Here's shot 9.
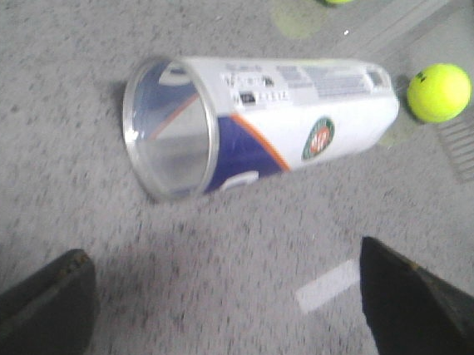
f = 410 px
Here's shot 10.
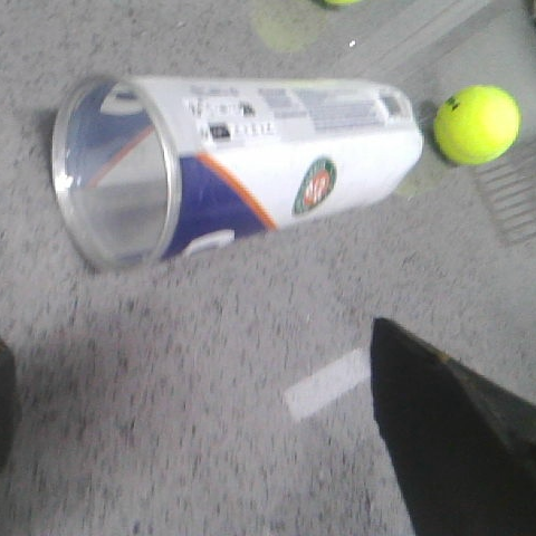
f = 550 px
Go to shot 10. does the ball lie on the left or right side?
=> right
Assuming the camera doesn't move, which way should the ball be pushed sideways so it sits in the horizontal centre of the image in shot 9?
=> left
